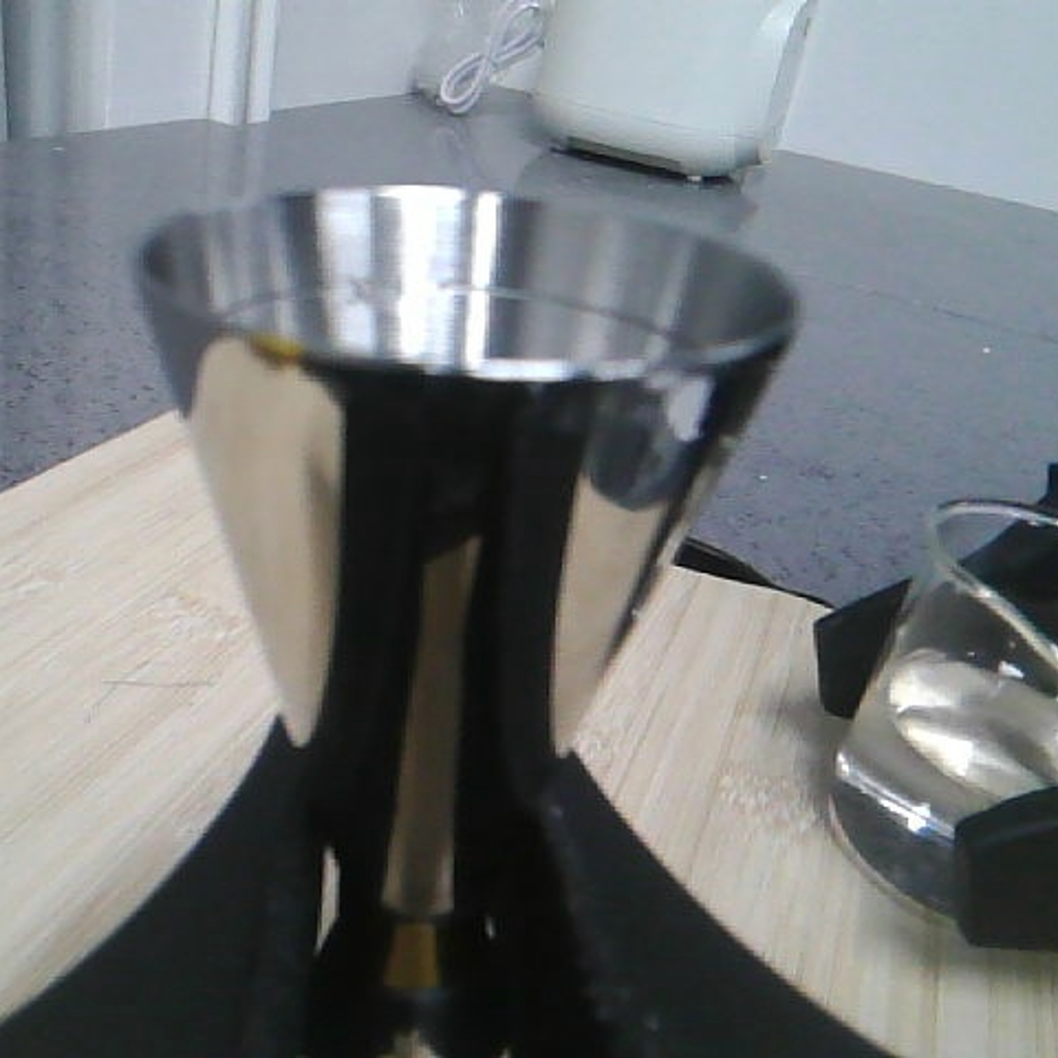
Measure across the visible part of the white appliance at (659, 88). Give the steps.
Physical size ≈ 20.8 cm
Edge pixels: (536, 88), (790, 88)
Size in the image = 790 − 536 = 254 px
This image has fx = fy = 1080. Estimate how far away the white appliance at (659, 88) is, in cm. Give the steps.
Distance = focal length × physical size ÷ size in the image = 1080 × 20.8 ÷ 254 = 88.4 cm
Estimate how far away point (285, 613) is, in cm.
7.4
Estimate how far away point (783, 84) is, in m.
0.90
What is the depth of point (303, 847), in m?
0.08
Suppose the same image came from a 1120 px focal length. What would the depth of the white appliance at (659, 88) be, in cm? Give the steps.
Distance = focal length × physical size ÷ size in the image = 1120 × 20.8 ÷ 254 = 91.7 cm
